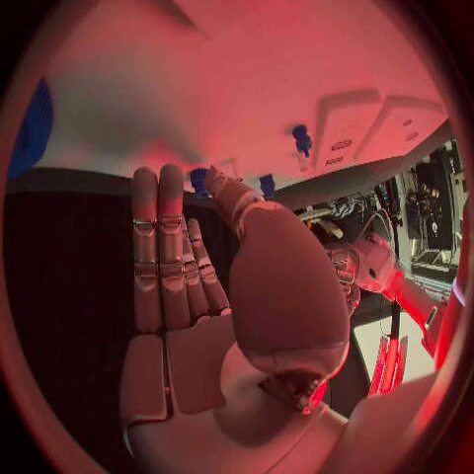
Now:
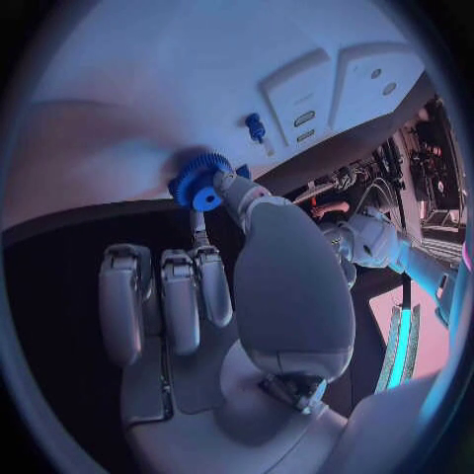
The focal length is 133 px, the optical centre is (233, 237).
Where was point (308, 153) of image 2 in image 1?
[325, 177]
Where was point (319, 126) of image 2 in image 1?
[348, 155]
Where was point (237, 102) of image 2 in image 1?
[299, 108]
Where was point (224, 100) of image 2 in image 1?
[290, 101]
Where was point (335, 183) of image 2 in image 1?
[332, 210]
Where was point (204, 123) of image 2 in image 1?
[261, 117]
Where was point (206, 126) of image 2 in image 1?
[261, 121]
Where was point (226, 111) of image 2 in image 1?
[286, 113]
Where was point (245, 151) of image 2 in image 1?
[278, 161]
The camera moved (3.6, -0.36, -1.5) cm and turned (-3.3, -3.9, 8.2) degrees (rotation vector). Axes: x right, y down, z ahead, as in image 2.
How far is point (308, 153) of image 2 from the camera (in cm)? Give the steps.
Same point in image 1: (325, 177)
Lens distortion: too large to triangulate
Estimated depth ≈ 21.1 cm
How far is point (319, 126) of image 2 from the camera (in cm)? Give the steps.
Same point in image 1: (348, 155)
Lens distortion: too large to triangulate
Estimated depth ≈ 12.2 cm
